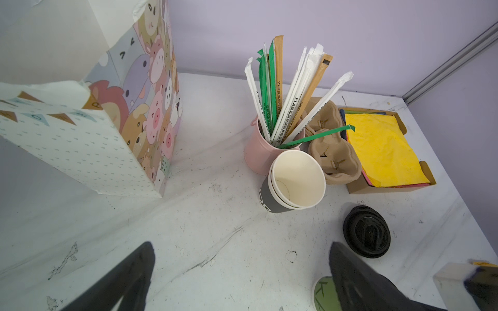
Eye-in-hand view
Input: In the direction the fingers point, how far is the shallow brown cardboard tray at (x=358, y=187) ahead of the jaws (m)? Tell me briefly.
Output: 0.261 m forward.
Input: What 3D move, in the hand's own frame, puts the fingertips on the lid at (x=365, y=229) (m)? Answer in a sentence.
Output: Using the gripper's own axes, the move from the fingertips to the lid at (x=365, y=229) is 0.250 m right, 0.207 m down and 0.193 m forward.
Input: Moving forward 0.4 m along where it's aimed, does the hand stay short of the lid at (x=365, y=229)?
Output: No
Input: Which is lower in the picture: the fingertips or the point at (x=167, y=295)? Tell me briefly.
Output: In the picture, the point at (x=167, y=295) appears lower than the fingertips.
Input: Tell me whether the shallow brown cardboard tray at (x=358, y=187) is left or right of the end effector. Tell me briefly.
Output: Going by the photo, right.
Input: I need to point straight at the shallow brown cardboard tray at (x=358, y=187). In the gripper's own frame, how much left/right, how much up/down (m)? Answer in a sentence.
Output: Move the gripper 0.260 m right and 0.157 m down.
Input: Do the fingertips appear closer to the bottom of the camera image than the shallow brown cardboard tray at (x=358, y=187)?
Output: Yes.
